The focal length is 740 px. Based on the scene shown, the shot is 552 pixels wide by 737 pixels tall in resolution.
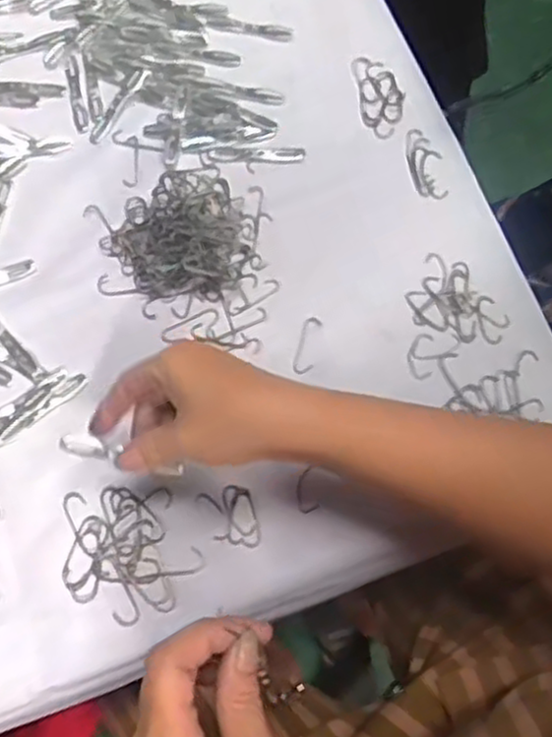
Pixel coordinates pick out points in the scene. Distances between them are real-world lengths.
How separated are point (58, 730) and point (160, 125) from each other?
1.726 feet

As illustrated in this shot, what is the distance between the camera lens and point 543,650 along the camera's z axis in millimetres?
479

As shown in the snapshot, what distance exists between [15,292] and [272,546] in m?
0.248

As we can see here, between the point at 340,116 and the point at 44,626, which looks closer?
the point at 44,626

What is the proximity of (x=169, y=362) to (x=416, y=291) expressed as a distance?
0.637 feet

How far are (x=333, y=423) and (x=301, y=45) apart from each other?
34.7 cm

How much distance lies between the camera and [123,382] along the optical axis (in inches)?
16.61

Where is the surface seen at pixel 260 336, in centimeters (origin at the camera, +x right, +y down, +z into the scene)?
(-1.0, -2.3, 50.5)

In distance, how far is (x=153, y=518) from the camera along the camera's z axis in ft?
1.555

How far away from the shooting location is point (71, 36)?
577 mm

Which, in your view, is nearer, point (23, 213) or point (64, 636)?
point (64, 636)

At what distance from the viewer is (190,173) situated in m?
0.538

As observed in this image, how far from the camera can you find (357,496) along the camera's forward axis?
46.1 centimetres

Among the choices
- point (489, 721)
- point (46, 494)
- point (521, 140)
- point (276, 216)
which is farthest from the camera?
point (521, 140)

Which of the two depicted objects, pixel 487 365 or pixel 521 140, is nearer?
pixel 487 365

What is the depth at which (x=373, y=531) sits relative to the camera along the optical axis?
45.9 centimetres

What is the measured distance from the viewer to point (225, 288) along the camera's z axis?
0.510m

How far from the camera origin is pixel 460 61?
45.53 inches

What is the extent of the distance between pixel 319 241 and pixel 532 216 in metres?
0.403

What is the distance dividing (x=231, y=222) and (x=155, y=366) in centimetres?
16.4

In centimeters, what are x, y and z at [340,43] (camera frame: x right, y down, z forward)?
(5.1, -25.5, 57.1)

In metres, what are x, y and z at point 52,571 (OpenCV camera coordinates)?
(-0.137, 0.124, 0.465)

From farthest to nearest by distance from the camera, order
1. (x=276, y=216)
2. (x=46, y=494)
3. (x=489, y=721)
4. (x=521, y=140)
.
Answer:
1. (x=521, y=140)
2. (x=276, y=216)
3. (x=46, y=494)
4. (x=489, y=721)
